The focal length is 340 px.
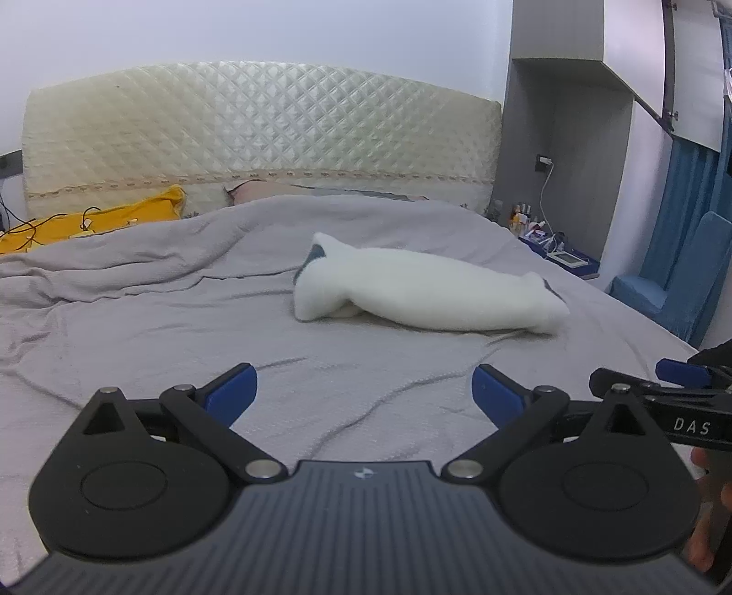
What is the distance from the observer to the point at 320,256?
60.7 cm

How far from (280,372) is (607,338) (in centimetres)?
64.5

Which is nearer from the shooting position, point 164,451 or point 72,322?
point 164,451

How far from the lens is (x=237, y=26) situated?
81.5 centimetres

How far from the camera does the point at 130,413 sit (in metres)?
0.070

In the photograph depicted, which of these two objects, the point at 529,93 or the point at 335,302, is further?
the point at 529,93

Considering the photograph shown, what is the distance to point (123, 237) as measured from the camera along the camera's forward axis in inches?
23.84

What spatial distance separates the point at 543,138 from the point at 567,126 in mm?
149

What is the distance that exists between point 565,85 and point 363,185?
3.813ft

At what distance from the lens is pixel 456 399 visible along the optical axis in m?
0.435

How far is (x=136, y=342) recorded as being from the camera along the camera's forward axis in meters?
0.453

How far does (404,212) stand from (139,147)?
813mm

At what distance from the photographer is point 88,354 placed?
1.292 ft

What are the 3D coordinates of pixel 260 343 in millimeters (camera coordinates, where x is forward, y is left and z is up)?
(502, 158, -85)

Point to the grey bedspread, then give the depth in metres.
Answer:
(137, 329), 0.481 metres

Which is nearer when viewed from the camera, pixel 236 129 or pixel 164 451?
pixel 164 451

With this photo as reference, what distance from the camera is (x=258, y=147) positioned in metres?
0.953

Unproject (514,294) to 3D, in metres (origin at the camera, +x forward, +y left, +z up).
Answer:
(0.591, -0.277, -0.013)
